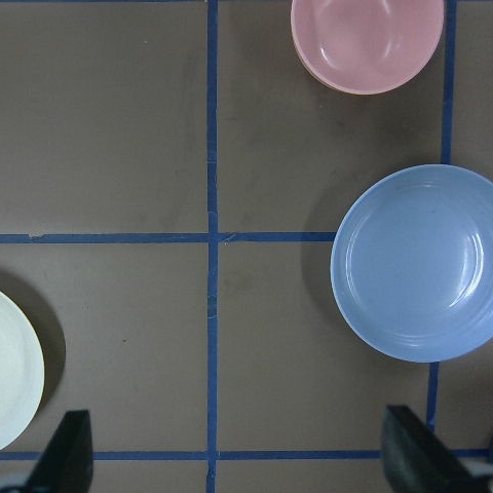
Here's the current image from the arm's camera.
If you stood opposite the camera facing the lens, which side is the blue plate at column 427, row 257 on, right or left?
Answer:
Left
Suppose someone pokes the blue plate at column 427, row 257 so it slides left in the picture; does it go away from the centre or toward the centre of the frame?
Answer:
Toward the centre
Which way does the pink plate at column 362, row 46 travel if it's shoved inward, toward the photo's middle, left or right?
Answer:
Left
